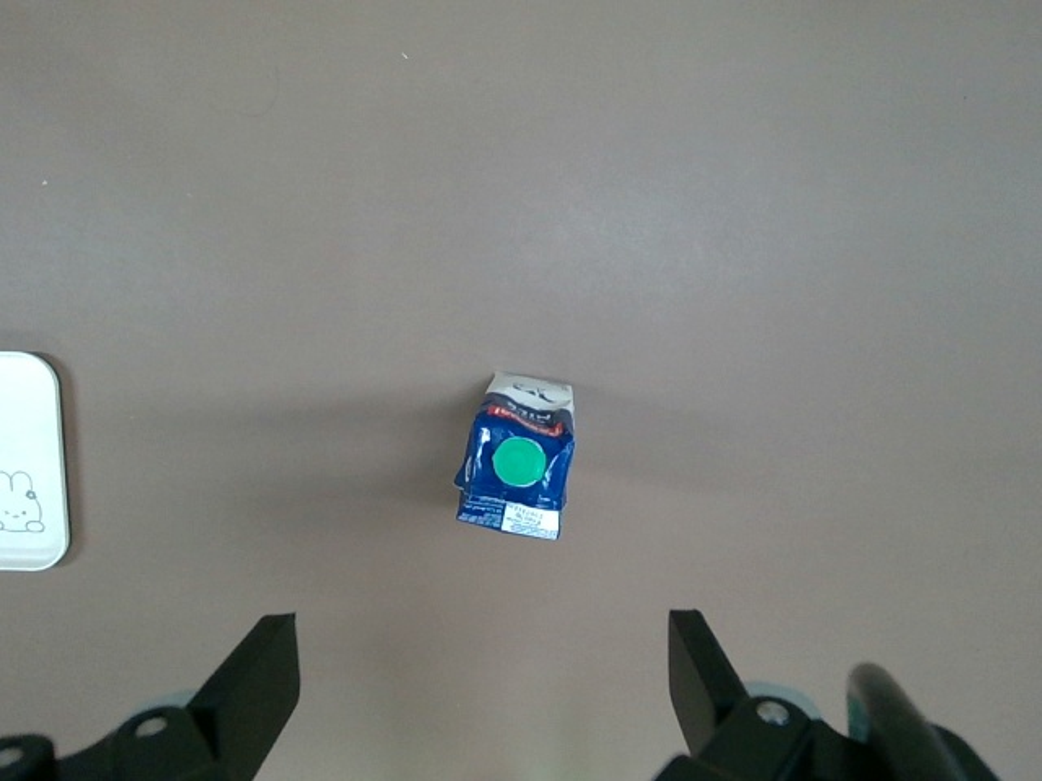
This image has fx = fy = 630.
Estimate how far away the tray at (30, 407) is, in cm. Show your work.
Physical size ≈ 21.8 cm
Edges: (36, 355), (36, 570)
Size in the image = 570 − 355 = 215 px
Distance = focal length × physical size ÷ size in the image = 630 × 21.8 ÷ 215 = 63.9 cm
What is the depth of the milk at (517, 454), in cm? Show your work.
Physical size ≈ 7.1 cm
Edges: (467, 444), (571, 465)
Size in the image = √((571 − 467)² + (465 − 444)²) = 106 px
Distance = focal length × physical size ÷ size in the image = 630 × 7.1 ÷ 106 = 42.2 cm
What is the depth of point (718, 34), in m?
0.565
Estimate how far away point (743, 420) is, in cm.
61.4
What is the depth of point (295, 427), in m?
0.618
